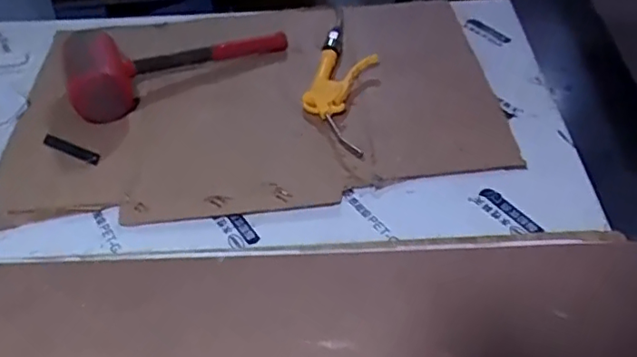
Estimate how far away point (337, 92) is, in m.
0.765
